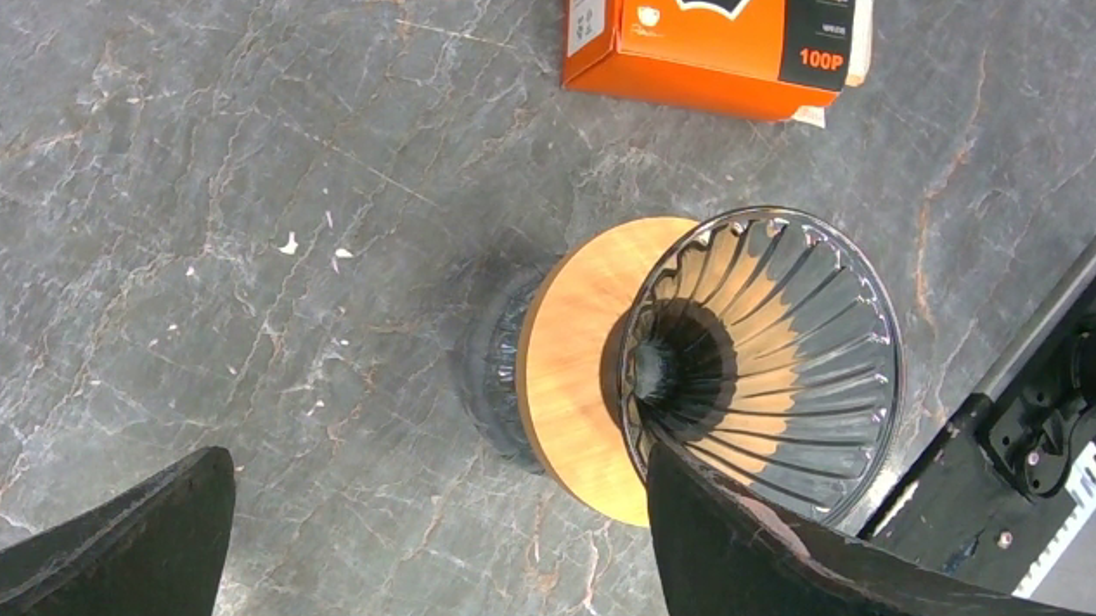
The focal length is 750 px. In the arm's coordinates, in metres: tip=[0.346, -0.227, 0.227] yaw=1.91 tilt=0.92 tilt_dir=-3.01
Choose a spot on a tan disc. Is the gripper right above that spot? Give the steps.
Tan disc: pixel (594, 281)
Spot straight below the gripper: (322, 414)
Error right in the image ≈ 0.089 m
Error up in the image ≈ 0.053 m
Image right, in the arm's axes = (cos(yaw), sin(yaw)) = (cos(1.91), sin(1.91)) = (-0.333, 0.943)
Image up, in the arm's axes = (-sin(yaw), cos(yaw)) = (-0.943, -0.333)
Move = error right × image right + error up × image up = 0.089 × (-0.333, 0.943) + 0.053 × (-0.943, -0.333) = (-0.080, 0.066) m
New position = tip + move = (0.346, -0.227) + (-0.080, 0.066) = (0.266, -0.161) m
Distance to move = √((-0.080)² + 0.066²) = 0.104 m
Lined up (within 0.02 m)? 0.104 ≥ 0.02, so no
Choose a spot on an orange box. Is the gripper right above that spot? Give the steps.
Orange box: pixel (722, 32)
Spot straight below the gripper: (322, 414)
Error right in the image ≈ 0.180 m
Error up in the image ≈ 0.178 m
Image right, in the arm's axes = (cos(yaw), sin(yaw)) = (cos(1.91), sin(1.91)) = (-0.333, 0.943)
Image up, in the arm's axes = (-sin(yaw), cos(yaw)) = (-0.943, -0.333)
Move = error right × image right + error up × image up = 0.180 × (-0.333, 0.943) + 0.178 × (-0.943, -0.333) = (-0.228, 0.110) m
New position = tip + move = (0.346, -0.227) + (-0.228, 0.110) = (0.118, -0.117) m
Distance to move = √((-0.228)² + 0.110²) = 0.253 m
Lined up (within 0.02 m)? 0.253 ≥ 0.02, so no
